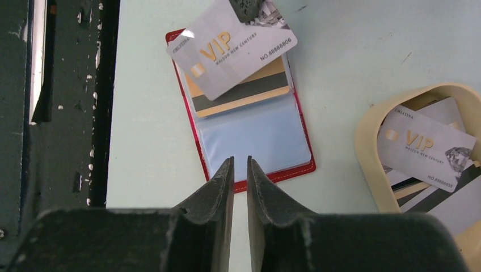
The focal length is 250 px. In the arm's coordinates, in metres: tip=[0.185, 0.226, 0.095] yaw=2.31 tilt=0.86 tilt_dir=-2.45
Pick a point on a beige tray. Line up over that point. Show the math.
Beige tray: at (461, 90)
Going straight down, the gripper lands at: (235, 151)
Error right in the picture ≈ 0.187 m
Error up in the picture ≈ 0.053 m
Picture right, in the arm's axes = (cos(yaw), sin(yaw)) = (cos(2.31), sin(2.31)) = (-0.674, 0.739)
Picture up, in the arm's axes = (-sin(yaw), cos(yaw)) = (-0.739, -0.674)
Move = error right × picture right + error up × picture up = 0.187 × (-0.674, 0.739) + 0.053 × (-0.739, -0.674) = (-0.165, 0.102) m
Target = tip + move = (0.185, 0.226) + (-0.165, 0.102) = (0.020, 0.328) m
Distance to move = √((-0.165)² + 0.102²) = 0.194 m
Lined up before moving (within 0.02 m)? 0.194 ≥ 0.02, so no
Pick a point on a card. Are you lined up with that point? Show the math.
Card: at (425, 149)
Going straight down, the gripper lands at: (235, 151)
Error right in the picture ≈ 0.166 m
Error up in the picture ≈ 0.003 m
Picture right, in the arm's axes = (cos(yaw), sin(yaw)) = (cos(2.31), sin(2.31)) = (-0.674, 0.739)
Picture up, in the arm's axes = (-sin(yaw), cos(yaw)) = (-0.739, -0.674)
Move = error right × picture right + error up × picture up = 0.166 × (-0.674, 0.739) + 0.003 × (-0.739, -0.674) = (-0.114, 0.121) m
Target = tip + move = (0.185, 0.226) + (-0.114, 0.121) = (0.071, 0.347) m
Distance to move = √((-0.114)² + 0.121²) = 0.166 m
Lined up (within 0.02 m)? 0.166 ≥ 0.02, so no
